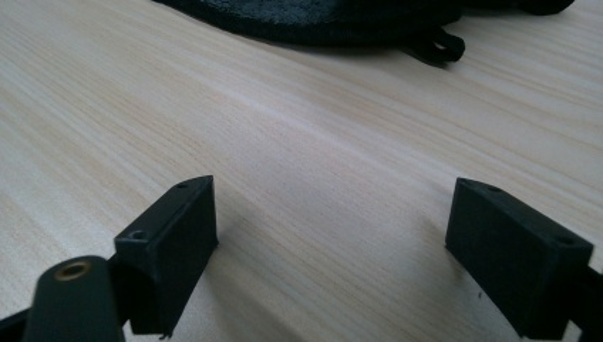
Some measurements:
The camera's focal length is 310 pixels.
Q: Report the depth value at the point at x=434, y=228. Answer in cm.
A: Close to 10.4 centimeters.
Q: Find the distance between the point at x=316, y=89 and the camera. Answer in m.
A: About 0.136 meters from the camera.
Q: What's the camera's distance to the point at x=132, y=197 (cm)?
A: 10.9 centimeters from the camera.
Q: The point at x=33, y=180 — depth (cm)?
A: Its depth is about 11.3 centimeters.
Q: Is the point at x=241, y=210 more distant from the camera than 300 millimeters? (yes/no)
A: No
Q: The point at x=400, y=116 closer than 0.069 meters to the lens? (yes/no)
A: No
